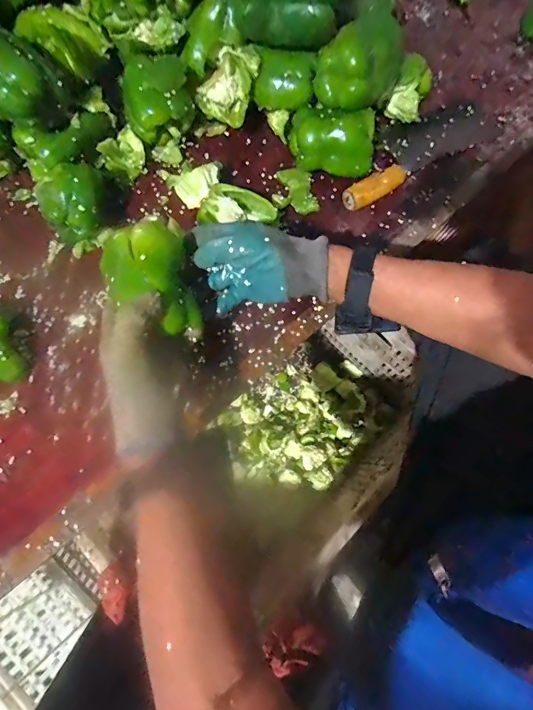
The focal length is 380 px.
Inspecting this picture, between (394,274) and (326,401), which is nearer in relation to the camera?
(394,274)

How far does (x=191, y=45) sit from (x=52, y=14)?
16.1 centimetres

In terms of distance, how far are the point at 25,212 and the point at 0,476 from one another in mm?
337

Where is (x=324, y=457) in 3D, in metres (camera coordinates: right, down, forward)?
(0.105, 0.183, 0.683)

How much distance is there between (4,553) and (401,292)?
484 mm

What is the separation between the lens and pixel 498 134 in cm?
53.1

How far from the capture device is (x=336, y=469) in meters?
0.668

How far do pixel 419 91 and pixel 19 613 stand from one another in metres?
0.932

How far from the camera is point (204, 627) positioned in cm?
26.9

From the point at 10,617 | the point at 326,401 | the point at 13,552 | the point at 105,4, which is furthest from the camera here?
the point at 326,401

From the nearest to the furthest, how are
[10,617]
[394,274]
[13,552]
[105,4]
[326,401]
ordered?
[394,274] → [13,552] → [105,4] → [10,617] → [326,401]

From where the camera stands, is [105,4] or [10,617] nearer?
[105,4]

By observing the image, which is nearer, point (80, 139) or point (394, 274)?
point (394, 274)

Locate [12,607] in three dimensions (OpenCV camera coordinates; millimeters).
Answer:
(-379, 378, 569)

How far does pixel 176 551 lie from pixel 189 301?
219mm

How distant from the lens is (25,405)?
447 mm

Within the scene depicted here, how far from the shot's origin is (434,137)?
0.528m

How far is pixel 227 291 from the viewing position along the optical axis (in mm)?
417

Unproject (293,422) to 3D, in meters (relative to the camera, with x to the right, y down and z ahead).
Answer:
(0.053, 0.132, 0.741)

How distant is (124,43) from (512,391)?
0.576 m

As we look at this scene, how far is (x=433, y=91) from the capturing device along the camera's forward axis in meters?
0.536

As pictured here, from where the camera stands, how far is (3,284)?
48.3 cm

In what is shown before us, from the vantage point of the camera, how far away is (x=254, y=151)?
0.531m
